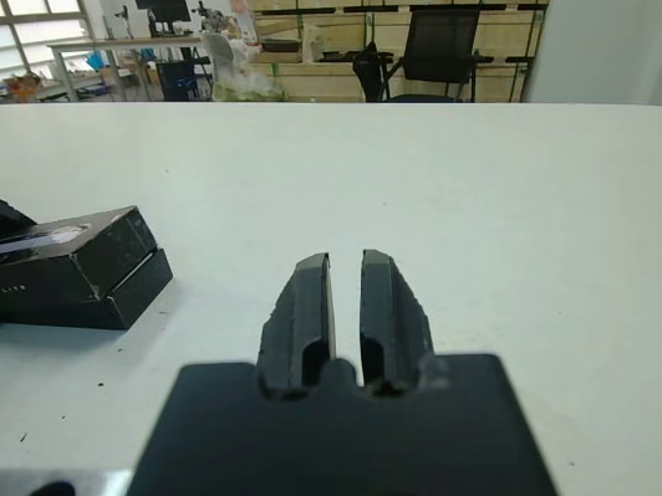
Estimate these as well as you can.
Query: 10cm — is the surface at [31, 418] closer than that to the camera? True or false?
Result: False
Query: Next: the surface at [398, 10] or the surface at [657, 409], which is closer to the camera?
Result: It's the surface at [657, 409].
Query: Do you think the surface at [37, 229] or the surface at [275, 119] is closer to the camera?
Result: Closer: the surface at [37, 229]
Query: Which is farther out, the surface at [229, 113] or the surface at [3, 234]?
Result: I think the surface at [229, 113].
